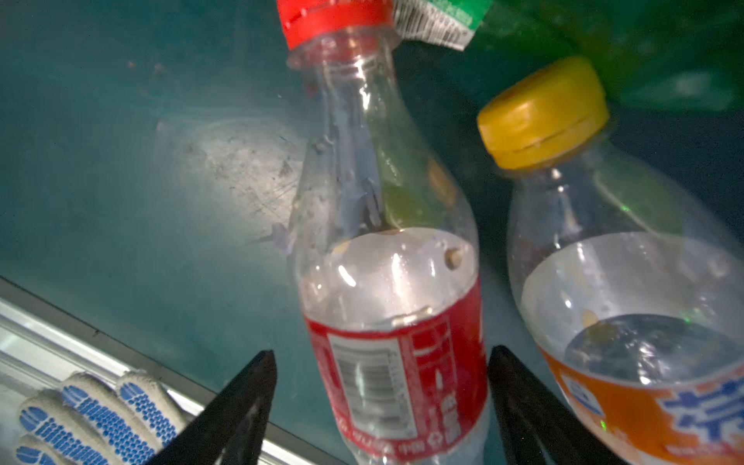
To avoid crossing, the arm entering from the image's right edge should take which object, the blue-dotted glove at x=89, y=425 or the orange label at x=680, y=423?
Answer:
the orange label
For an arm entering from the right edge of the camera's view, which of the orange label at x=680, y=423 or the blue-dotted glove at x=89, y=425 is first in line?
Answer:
the orange label
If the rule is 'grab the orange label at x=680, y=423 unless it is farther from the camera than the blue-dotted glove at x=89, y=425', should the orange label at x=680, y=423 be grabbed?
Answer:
yes
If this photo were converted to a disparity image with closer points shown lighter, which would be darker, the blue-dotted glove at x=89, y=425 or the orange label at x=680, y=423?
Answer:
the blue-dotted glove
